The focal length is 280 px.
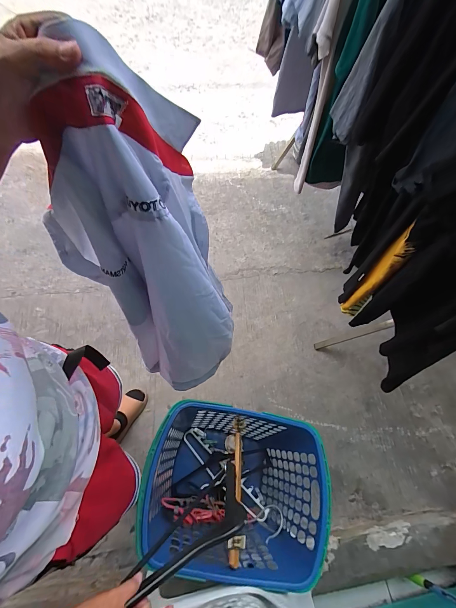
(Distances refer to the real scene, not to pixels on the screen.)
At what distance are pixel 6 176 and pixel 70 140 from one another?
5.373 feet

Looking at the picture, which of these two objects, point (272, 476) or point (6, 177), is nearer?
point (272, 476)

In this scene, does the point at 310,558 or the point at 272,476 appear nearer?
the point at 310,558

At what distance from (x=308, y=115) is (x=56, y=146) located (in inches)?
41.30

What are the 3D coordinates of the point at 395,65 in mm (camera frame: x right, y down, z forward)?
(328, -467, 545)

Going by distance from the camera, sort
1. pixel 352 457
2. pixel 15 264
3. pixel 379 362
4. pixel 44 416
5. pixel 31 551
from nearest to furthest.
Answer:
pixel 44 416, pixel 31 551, pixel 352 457, pixel 379 362, pixel 15 264

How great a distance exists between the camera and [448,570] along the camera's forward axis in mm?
956

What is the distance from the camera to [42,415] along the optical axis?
0.298 metres

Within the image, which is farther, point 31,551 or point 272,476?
point 272,476

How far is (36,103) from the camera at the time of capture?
0.238 metres

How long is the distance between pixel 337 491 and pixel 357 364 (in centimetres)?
50.1

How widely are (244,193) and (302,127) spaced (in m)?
0.603

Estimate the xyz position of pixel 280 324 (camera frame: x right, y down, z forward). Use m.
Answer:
(0.248, 0.099, 1.324)

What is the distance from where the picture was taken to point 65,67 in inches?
8.56

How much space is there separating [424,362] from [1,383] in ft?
2.438

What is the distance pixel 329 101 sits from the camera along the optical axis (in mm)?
819

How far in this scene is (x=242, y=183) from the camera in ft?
5.517

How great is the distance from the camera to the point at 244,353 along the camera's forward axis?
1.254m

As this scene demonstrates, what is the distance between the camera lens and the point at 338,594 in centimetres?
95.5

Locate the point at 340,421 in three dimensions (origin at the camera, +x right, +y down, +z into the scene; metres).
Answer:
(0.459, 0.480, 1.142)

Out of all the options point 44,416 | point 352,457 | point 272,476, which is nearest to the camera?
point 44,416

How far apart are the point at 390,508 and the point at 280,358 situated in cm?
65.6

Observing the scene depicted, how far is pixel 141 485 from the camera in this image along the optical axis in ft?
2.129
